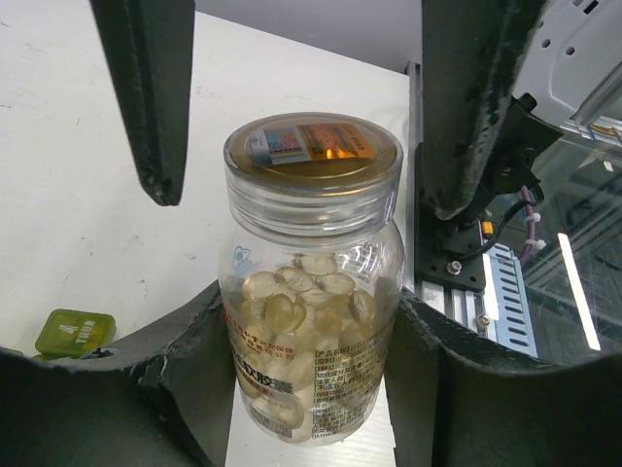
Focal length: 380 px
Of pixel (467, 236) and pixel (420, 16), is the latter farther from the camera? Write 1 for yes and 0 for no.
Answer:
1
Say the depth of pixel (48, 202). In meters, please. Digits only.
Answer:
0.317
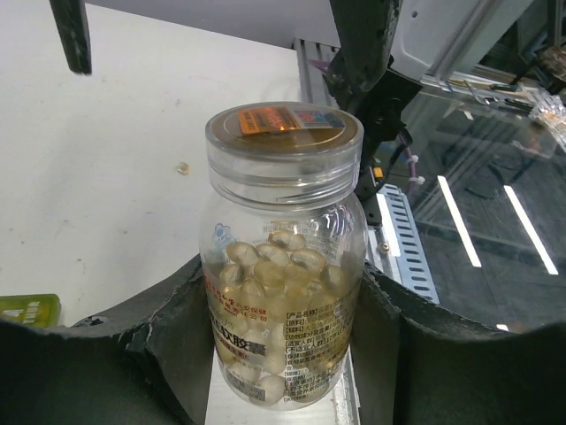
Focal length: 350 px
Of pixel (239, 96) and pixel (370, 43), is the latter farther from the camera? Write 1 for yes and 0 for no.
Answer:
0
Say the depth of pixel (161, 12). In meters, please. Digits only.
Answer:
0.574
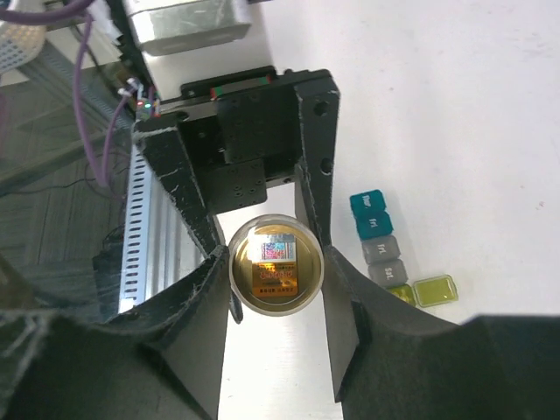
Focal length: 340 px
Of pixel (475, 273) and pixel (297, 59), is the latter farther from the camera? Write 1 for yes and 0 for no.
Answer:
1
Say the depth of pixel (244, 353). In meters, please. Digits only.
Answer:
0.403
